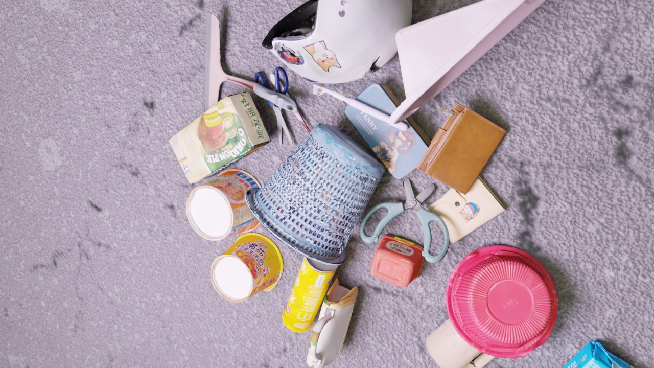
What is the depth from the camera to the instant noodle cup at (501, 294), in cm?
79.9
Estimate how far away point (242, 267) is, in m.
0.98
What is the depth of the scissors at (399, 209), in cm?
86.4
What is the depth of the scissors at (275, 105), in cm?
96.4
